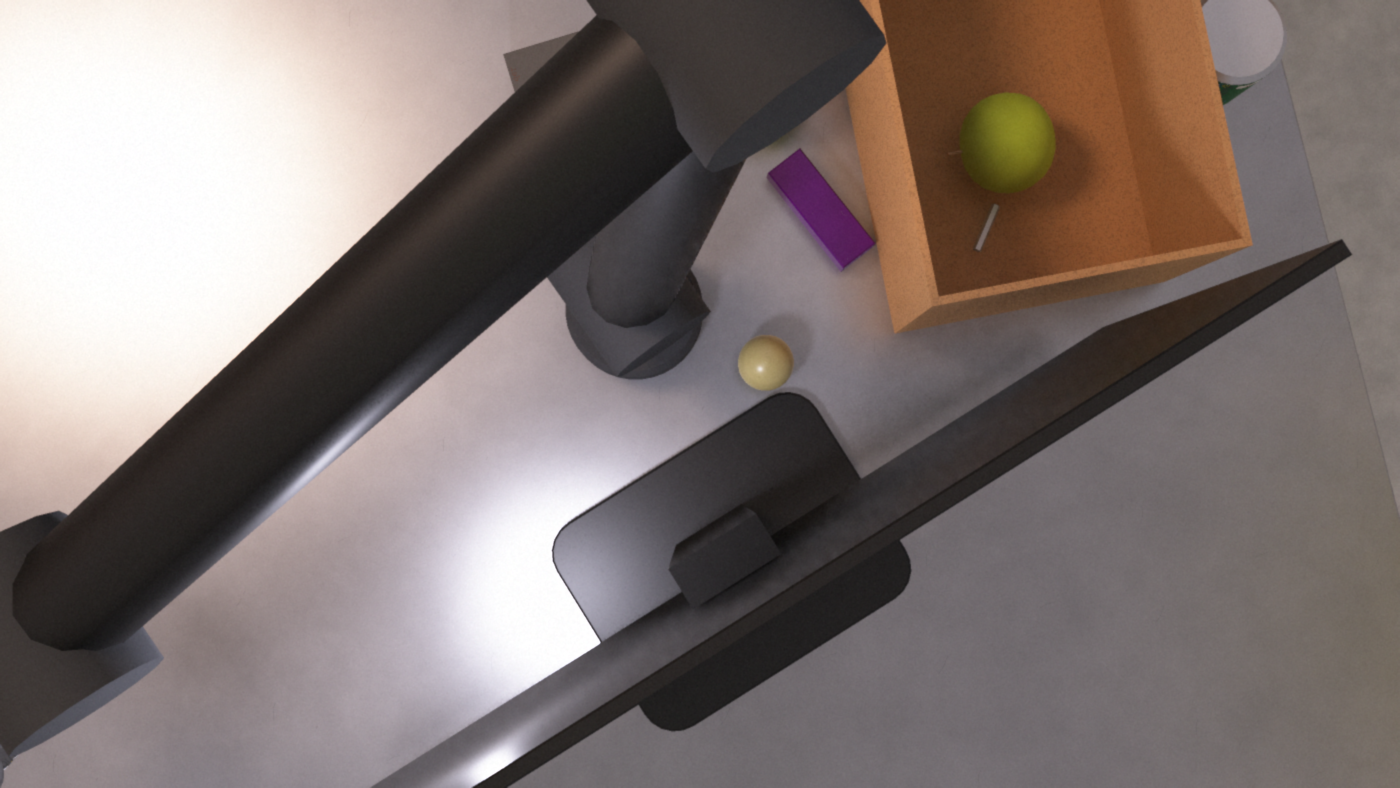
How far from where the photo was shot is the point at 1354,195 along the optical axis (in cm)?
189.4

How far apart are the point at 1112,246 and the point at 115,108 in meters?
0.735

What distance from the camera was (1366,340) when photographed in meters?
1.884

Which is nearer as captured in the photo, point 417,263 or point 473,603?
point 417,263

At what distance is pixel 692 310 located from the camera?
92.0cm

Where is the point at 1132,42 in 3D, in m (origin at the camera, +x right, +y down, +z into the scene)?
(0.302, -0.245, 1.016)

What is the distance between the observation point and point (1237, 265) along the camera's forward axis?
1.061 meters

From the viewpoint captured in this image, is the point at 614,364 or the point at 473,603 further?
the point at 473,603

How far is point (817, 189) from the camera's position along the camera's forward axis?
104.4cm

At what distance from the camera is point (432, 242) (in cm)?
51.4

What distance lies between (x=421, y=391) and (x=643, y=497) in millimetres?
179

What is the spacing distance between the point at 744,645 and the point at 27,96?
2.158 ft

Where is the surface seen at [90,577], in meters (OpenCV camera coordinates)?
(-0.250, 0.075, 0.599)

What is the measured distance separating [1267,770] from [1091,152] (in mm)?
461

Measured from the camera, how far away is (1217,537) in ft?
3.445

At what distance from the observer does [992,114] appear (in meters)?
1.000

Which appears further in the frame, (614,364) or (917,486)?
(614,364)
